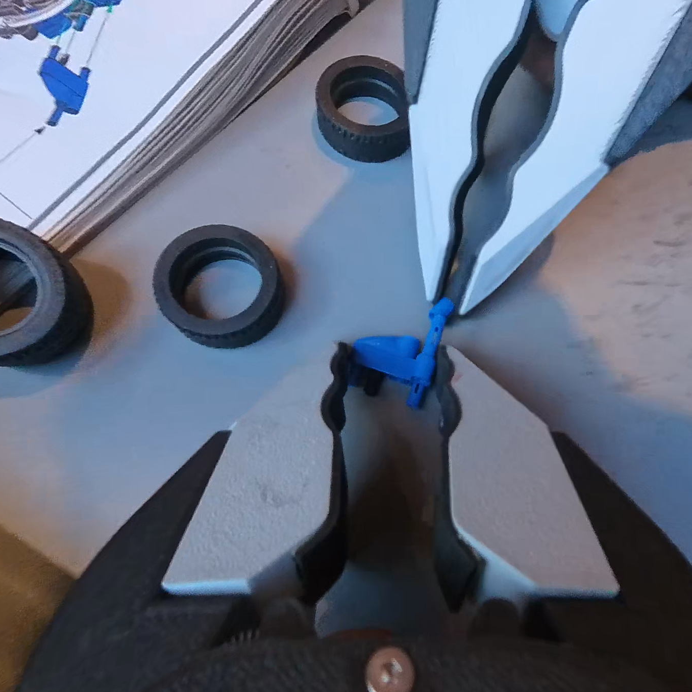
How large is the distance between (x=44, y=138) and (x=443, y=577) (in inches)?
7.73

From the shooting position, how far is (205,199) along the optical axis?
18.0cm

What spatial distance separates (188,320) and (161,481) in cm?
5.5

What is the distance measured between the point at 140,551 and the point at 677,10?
0.557 ft

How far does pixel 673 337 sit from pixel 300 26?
8.08 inches

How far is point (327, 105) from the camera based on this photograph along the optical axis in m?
0.18

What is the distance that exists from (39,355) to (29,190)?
62mm

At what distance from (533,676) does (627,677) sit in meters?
0.01

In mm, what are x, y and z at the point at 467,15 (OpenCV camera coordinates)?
(36, -93, 125)

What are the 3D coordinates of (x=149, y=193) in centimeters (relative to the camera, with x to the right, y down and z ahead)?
(-7.5, -5.8, 18.0)

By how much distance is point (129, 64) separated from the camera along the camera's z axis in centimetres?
17.6

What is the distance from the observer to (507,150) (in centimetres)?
19.1

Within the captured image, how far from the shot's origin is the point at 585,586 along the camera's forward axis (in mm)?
55

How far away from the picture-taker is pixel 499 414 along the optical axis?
0.308ft

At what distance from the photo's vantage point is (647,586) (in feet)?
0.18

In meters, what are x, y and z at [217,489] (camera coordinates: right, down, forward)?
(-0.024, 0.028, 0.080)

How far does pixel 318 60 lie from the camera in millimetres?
206

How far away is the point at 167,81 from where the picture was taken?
173mm
